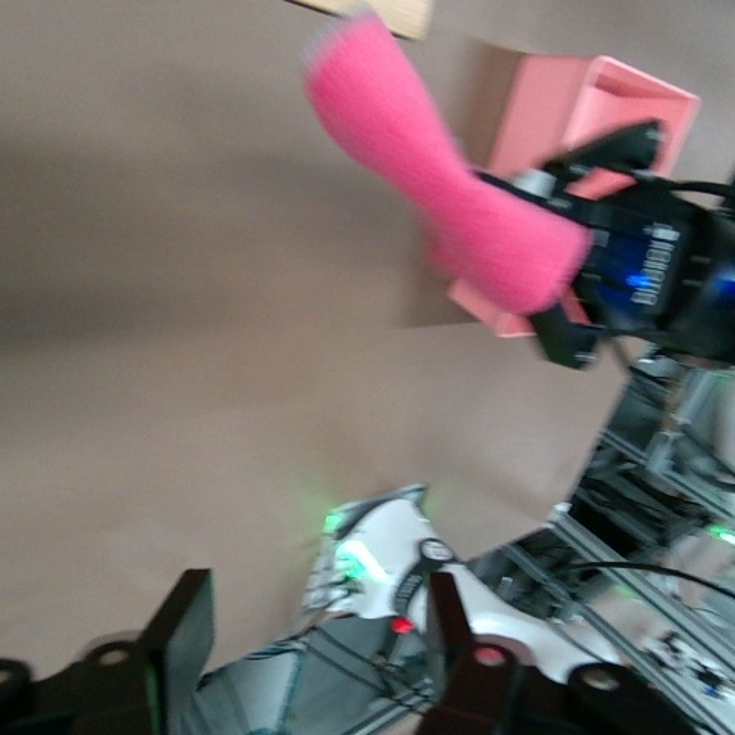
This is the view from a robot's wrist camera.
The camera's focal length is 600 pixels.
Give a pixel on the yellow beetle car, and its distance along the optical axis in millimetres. Not in view
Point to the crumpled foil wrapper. Can't see any crumpled foil wrapper
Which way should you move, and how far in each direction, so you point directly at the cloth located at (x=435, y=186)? Right: 40 millimetres / up: 128 millimetres
